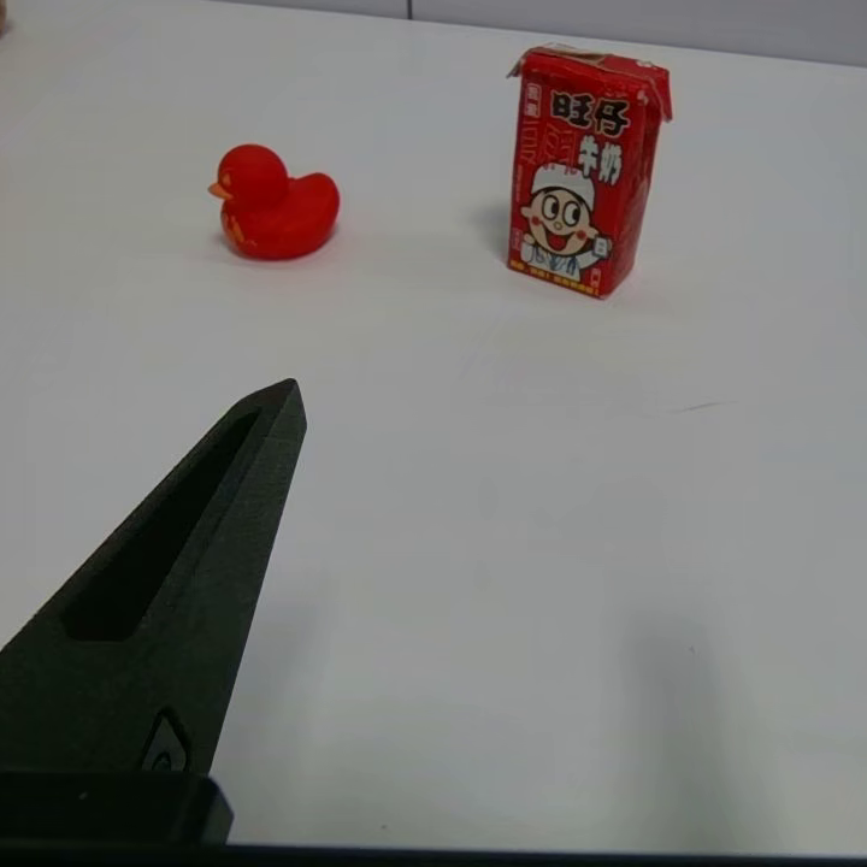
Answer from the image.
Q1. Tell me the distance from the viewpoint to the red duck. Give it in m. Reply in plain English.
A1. The red duck appears at a camera distance of 0.327 meters.

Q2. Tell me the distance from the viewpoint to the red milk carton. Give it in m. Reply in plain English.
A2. The red milk carton appears at a camera distance of 0.305 meters.

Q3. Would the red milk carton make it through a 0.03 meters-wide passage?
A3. No

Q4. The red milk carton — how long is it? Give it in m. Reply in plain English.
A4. Lengthwise, the red milk carton comes in at around 0.091 meters.

